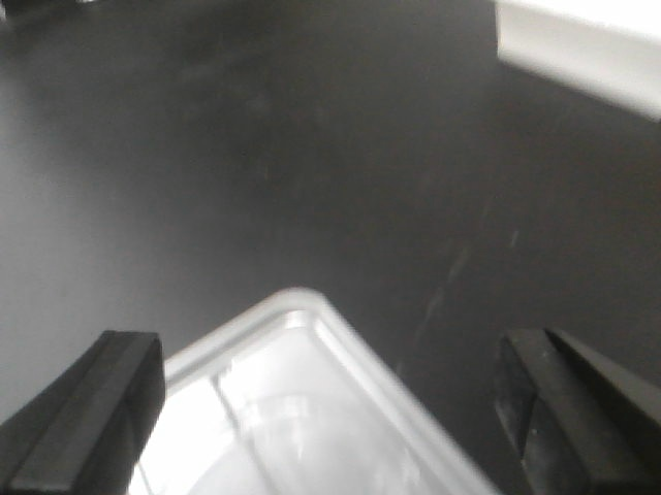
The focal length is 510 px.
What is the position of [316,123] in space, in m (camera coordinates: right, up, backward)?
(-0.012, 0.076, -0.364)

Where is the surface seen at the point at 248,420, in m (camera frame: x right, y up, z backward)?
(-0.032, -0.072, -0.192)

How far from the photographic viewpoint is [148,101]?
1.382 feet

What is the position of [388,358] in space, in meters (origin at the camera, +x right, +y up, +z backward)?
(0.023, -0.053, -0.211)

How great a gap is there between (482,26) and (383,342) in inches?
13.71

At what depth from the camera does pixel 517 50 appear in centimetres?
36.0

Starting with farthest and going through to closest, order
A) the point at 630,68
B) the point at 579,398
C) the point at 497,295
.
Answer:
the point at 630,68, the point at 497,295, the point at 579,398

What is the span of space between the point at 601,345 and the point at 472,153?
0.144 meters

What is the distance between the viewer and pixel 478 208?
0.902 feet

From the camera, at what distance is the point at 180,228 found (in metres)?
0.292

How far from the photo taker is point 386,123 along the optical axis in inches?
13.88

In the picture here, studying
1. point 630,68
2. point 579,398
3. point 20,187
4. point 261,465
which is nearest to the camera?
point 579,398

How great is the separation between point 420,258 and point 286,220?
0.263 ft

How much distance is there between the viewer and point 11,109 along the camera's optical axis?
1.441ft

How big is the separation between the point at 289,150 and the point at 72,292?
0.156m

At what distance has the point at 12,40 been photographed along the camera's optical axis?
575 mm

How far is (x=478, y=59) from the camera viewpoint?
407mm

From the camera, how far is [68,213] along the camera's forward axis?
31.5 cm

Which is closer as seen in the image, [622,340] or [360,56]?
[622,340]

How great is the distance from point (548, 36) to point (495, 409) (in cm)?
24.4

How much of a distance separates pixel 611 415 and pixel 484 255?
0.563ft

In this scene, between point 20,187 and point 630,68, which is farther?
point 20,187

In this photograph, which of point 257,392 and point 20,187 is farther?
point 20,187
